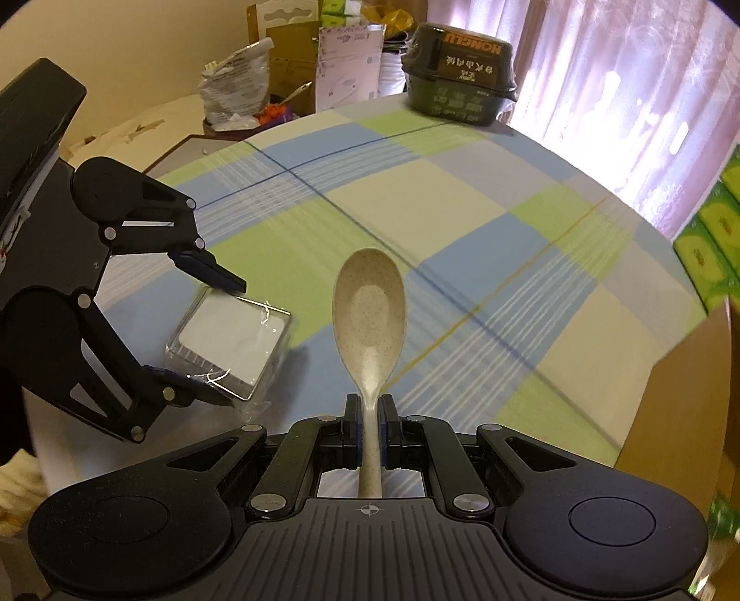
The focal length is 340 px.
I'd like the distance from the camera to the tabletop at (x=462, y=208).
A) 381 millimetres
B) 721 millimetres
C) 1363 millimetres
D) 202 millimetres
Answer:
A
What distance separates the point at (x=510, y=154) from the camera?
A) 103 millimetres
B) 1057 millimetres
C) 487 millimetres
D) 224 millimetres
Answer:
C
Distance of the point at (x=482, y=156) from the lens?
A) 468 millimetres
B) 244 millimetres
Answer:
A
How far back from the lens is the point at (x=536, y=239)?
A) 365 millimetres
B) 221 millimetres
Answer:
A
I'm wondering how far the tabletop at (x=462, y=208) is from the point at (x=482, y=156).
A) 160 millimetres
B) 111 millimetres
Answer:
A
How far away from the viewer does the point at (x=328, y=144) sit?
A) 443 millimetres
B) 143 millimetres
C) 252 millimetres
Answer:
A
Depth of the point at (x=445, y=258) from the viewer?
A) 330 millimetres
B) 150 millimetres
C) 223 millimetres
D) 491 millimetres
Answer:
A
